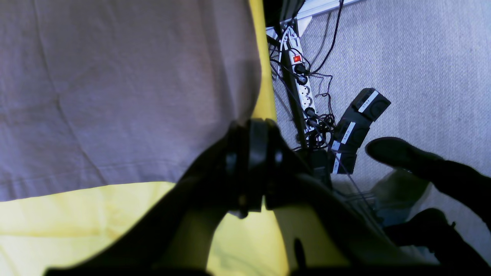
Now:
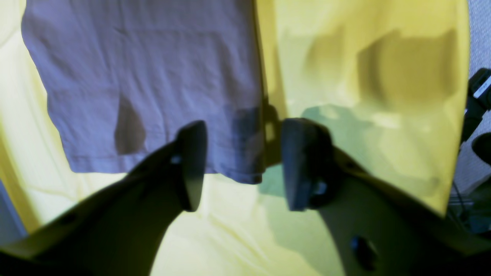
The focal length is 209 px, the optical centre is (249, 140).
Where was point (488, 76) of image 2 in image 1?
[366, 96]
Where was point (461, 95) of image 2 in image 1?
[273, 98]
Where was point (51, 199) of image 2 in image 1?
out of view
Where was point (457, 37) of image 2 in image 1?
[261, 60]
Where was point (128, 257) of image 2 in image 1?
on the gripper
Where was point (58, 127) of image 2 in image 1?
out of view
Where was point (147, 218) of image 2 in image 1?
on the gripper
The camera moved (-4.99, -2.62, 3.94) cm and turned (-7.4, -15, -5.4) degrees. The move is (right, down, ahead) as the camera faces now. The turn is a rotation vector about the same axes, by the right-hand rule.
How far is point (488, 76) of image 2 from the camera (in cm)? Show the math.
Match in image 1: (366, 96)
Lens distortion: too large to triangulate
Depth ≈ 64.4 cm
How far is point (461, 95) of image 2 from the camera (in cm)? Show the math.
Match in image 1: (273, 98)
Lens distortion: small
Without the rotation = (273, 98) rotated by (7.4, 15, 5.4) degrees = (339, 70)
Parallax in x = 339 - 461 = -122 px
Pixels from centre = 339 - 249 = 90 px
Depth = (focal length * move right - pixels from centre * move ahead) / parallax = (209 * (-4.99) - 90 * 3.94) / (-122) = (-1042.91 - 354.6) / (-122) = -1397.51 / (-122) = 11.5 cm
